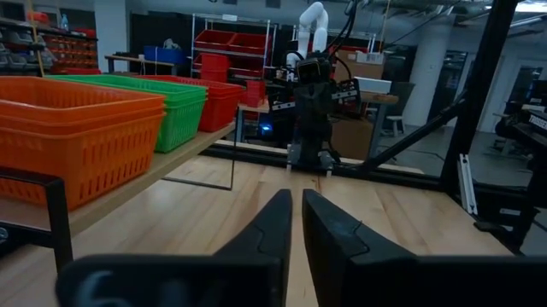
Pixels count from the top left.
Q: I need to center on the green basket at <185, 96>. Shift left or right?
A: From what I can see, left.
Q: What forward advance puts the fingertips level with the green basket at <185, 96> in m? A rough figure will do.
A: Looks like 0.22 m.
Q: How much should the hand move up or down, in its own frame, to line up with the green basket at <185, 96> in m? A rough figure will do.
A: About 0.01 m up.
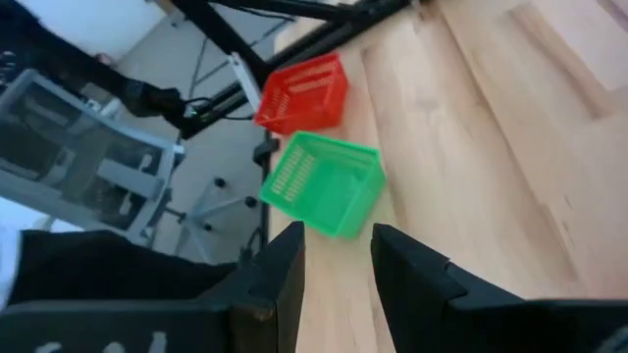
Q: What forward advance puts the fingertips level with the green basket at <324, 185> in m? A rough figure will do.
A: Looks like 0.34 m.
